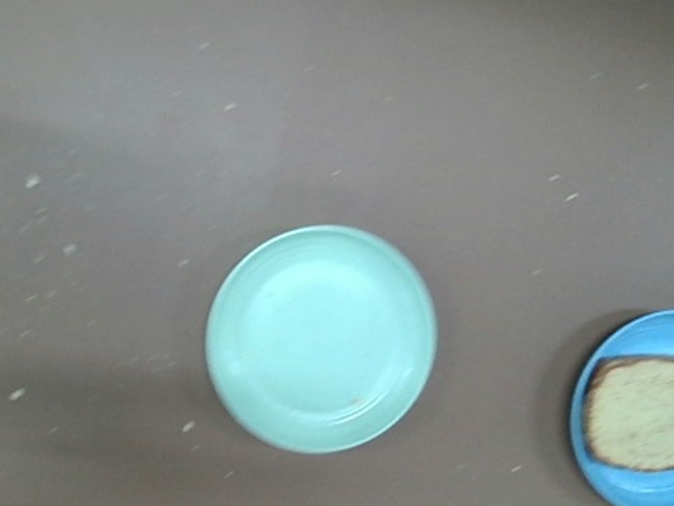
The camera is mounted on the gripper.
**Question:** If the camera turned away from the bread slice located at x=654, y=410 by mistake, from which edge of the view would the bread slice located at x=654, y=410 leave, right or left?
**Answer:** Right.

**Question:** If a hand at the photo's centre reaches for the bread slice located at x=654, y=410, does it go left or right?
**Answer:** Right.

